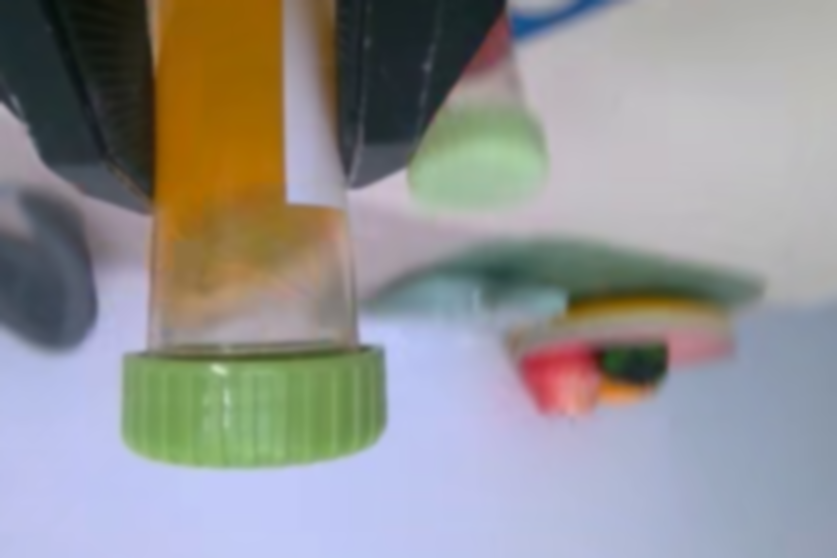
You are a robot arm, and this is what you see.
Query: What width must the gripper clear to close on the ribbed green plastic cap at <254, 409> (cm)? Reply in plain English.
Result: The real-world width of the ribbed green plastic cap at <254, 409> is close to 1.2 cm.
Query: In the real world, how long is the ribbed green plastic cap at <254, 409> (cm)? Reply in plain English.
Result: The true length of the ribbed green plastic cap at <254, 409>, not its pixel size, is 3.2 cm.
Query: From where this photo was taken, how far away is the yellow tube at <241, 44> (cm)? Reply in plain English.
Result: Looking through the camera, the yellow tube at <241, 44> is about 8.5 cm away.
